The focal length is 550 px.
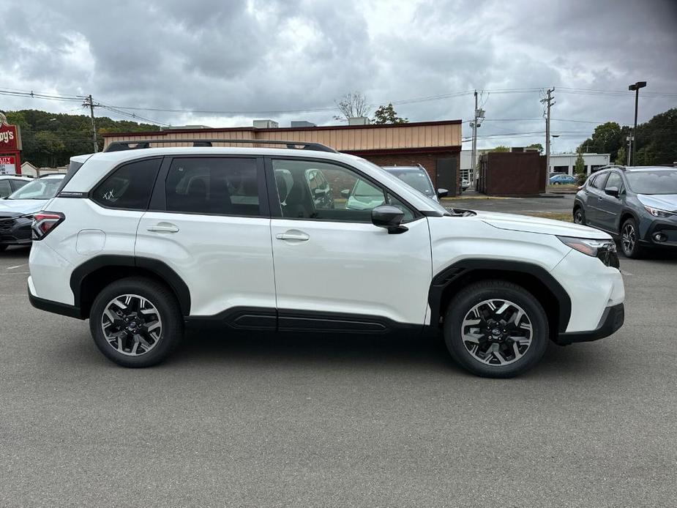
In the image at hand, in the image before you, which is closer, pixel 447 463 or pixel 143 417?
pixel 447 463

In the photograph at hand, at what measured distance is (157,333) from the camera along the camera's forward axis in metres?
4.46

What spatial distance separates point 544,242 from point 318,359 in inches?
82.4

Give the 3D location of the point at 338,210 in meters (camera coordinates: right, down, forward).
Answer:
(0.00, -0.35, 4.36)

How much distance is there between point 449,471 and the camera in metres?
2.96

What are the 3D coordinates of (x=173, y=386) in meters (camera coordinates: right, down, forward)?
(-1.26, 1.01, 4.16)

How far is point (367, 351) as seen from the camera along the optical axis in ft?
16.2

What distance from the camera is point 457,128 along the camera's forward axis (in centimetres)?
2944

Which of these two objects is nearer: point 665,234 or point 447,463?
point 447,463

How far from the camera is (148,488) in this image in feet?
9.19

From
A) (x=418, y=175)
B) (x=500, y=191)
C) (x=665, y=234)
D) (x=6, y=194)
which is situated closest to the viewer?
(x=665, y=234)

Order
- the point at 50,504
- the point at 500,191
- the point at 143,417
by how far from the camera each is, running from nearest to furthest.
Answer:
the point at 50,504, the point at 143,417, the point at 500,191

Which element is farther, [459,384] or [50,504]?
[459,384]

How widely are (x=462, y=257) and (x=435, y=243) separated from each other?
220 mm

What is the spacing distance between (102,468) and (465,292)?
8.85 feet

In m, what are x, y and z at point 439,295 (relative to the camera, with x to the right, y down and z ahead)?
(0.77, 0.31, 4.14)

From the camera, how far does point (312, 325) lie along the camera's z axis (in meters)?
4.28

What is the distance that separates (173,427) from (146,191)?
198 cm

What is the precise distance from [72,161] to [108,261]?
3.22 feet

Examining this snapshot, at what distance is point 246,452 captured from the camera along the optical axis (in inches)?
125

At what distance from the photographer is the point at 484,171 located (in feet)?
120

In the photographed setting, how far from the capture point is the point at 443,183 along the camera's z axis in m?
29.8

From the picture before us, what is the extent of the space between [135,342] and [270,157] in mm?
1877
